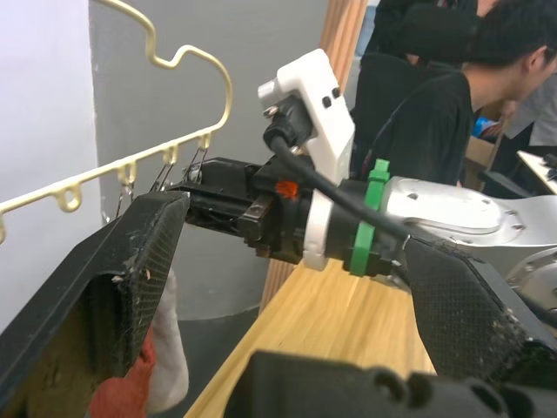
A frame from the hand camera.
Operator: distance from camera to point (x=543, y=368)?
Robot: Roughly 2.4 inches.
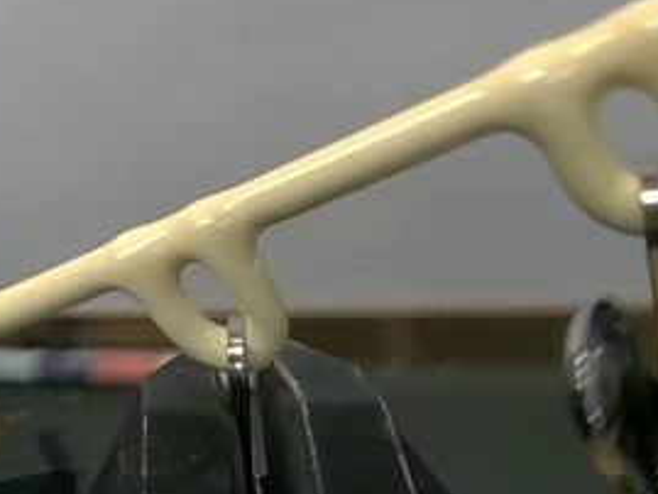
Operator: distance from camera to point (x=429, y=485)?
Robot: Roughly 2.9 inches.
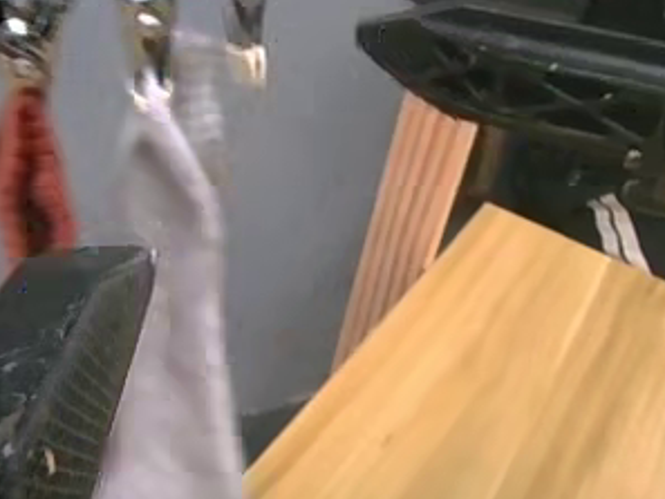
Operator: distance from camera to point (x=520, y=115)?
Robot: Roughly 7.5 inches.
